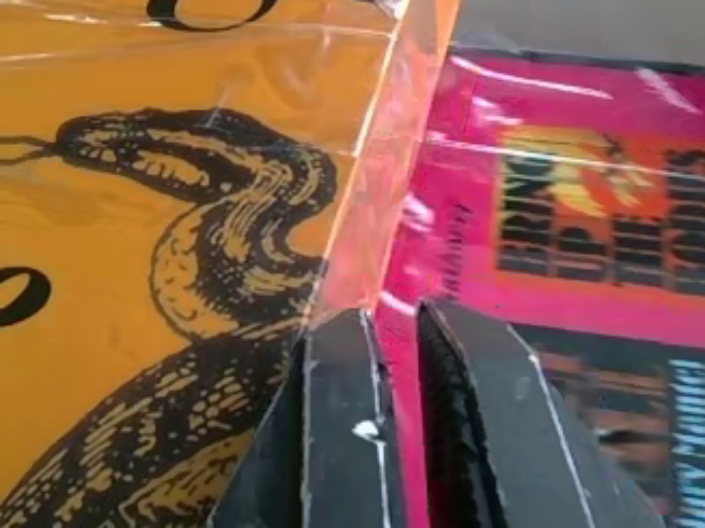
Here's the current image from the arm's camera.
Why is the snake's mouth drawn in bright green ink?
The snake isn't drawn in green; it's in black ink on an orange background.
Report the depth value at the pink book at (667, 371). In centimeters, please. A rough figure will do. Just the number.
15
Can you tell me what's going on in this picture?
Two dark gripper fingers point toward a shiny, clear-wrapped orange cover with a black snake drawing, beside a bright pink cover with a colourful panel of lettering.
